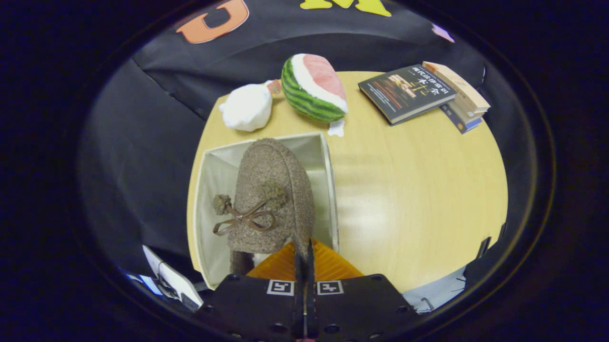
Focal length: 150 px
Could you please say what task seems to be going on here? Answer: The gripper seems to be placing a fuzzy brown item into a bin or taking it out.
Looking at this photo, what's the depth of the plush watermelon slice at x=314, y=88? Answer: Roughly 10.8 in.
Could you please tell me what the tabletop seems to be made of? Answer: It seems to be made of light-coloured wood or a wood-look laminate.
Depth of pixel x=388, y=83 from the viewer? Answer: Roughly 12.4 in.
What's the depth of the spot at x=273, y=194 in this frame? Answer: Roughly 5.1 in.
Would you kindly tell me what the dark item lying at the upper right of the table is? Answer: A book with a dark cover
